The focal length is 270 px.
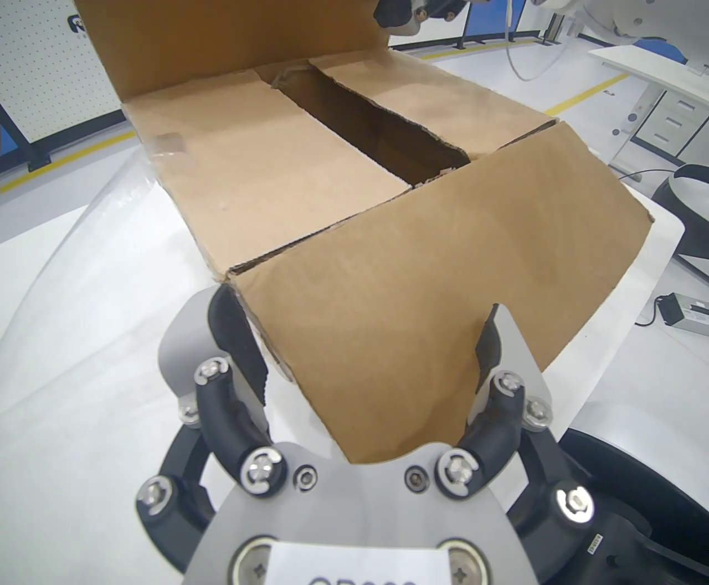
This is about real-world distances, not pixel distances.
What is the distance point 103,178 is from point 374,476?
2096 mm

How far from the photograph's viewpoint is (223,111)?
0.20m

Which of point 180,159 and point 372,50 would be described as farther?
point 372,50

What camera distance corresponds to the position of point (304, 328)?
0.348 feet

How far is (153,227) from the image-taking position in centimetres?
34.7

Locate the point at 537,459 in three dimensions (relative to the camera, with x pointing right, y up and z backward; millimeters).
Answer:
(49, -47, -71)

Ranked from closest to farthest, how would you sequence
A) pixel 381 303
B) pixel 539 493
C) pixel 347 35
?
pixel 539 493 → pixel 381 303 → pixel 347 35

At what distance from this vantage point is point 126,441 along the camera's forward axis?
0.694ft

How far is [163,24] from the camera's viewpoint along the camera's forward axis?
0.598 ft

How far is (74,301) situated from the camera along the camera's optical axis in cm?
28.1

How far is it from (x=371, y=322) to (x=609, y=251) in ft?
0.63

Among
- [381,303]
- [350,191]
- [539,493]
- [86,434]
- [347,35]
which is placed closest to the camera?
[539,493]

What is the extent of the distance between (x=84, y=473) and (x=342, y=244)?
0.939 ft

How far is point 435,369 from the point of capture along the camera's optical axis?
0.384 feet

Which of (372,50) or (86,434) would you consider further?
(372,50)

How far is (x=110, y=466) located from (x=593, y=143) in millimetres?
2962

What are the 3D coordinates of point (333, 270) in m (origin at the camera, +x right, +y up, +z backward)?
(-0.012, 0.010, -0.118)

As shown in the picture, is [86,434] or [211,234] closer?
[211,234]

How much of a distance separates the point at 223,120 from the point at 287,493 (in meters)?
0.23

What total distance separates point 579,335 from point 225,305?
14.21 inches

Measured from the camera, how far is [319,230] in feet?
0.42

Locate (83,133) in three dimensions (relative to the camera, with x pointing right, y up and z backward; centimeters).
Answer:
(-181.7, 104.6, -157.1)

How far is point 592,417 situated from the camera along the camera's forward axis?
1.613ft
